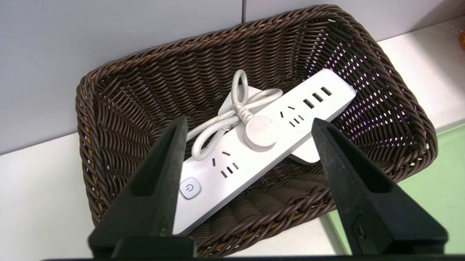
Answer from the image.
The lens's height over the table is 29.2 cm.
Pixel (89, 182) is 10.7 cm above the table.
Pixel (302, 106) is 8.0 cm above the table.
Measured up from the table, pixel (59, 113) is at 4.9 cm.
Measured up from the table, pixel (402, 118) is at 9.3 cm.
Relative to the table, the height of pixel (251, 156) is 8.9 cm.
